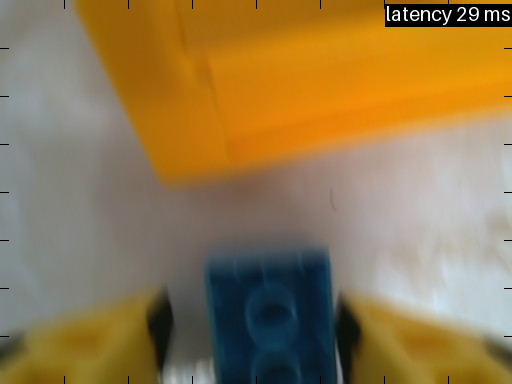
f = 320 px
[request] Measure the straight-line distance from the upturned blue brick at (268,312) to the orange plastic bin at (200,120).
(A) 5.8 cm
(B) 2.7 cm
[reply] A
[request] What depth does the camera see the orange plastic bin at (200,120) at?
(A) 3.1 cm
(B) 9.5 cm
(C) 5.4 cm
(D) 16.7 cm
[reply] C
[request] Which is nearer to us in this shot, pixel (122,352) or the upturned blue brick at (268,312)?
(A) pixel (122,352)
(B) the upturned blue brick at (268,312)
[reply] A
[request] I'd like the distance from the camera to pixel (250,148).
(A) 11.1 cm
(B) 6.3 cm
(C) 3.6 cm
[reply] B
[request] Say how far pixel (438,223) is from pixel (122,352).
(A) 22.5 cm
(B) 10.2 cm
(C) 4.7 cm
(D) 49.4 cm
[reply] B
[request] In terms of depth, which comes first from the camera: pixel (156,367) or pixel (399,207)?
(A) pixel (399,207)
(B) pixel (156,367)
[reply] B
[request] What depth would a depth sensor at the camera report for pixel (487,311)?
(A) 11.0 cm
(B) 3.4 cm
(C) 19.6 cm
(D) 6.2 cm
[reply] A
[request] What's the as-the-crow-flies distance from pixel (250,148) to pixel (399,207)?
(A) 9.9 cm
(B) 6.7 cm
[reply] B
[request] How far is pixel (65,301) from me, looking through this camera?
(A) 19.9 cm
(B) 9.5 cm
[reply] B
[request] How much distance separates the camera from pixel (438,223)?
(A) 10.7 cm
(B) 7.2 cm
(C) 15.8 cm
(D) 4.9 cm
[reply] A
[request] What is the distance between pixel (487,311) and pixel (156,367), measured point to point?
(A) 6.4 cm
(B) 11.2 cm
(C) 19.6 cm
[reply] B
